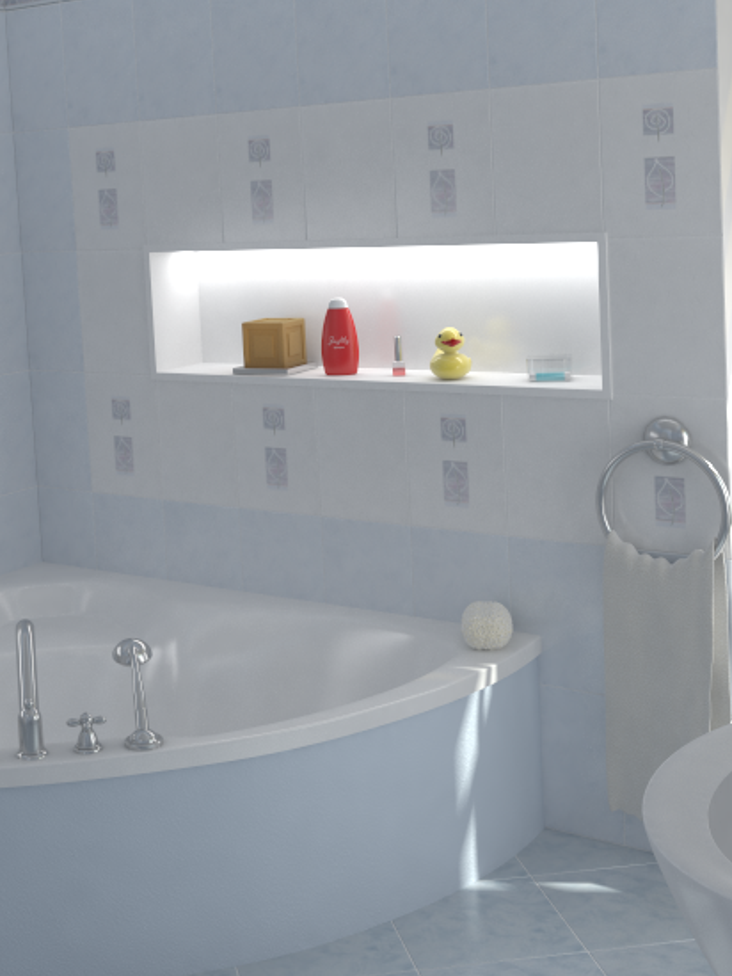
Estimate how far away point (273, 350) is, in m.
3.96
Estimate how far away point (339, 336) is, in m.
3.85
